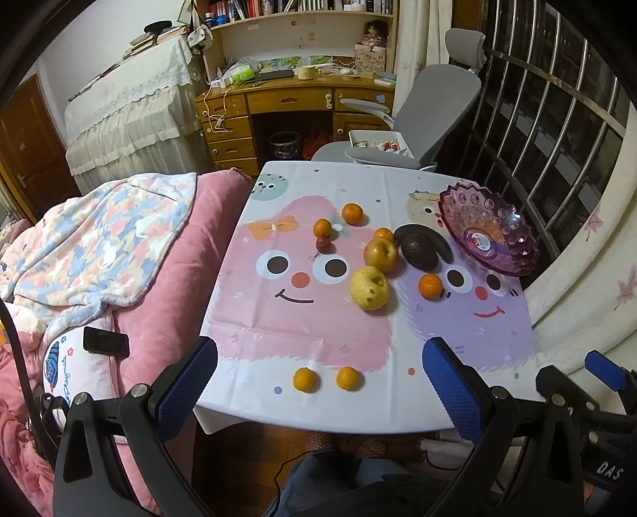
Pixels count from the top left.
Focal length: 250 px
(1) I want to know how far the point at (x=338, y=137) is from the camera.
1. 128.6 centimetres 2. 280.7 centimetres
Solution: 1
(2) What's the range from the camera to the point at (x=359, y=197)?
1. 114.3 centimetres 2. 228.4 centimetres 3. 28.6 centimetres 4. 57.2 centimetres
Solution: 4
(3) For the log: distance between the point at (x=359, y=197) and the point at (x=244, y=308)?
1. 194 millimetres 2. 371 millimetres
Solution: 2
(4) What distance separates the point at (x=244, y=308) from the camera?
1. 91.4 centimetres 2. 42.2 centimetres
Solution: 2
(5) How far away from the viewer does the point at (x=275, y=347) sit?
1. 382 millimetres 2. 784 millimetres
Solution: 1
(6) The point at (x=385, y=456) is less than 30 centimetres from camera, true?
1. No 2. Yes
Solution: 1
